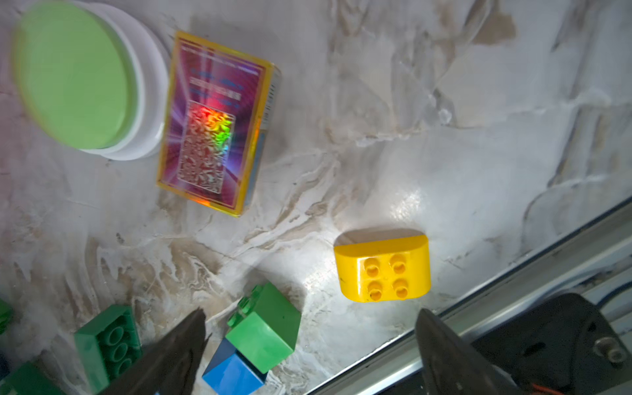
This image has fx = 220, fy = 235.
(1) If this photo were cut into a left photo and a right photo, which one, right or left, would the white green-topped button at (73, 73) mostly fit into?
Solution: left
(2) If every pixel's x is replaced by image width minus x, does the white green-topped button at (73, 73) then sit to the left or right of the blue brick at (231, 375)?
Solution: right
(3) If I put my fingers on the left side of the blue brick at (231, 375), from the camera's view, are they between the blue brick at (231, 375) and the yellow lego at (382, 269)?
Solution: no
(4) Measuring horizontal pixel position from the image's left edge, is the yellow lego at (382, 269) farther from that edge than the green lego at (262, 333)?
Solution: yes
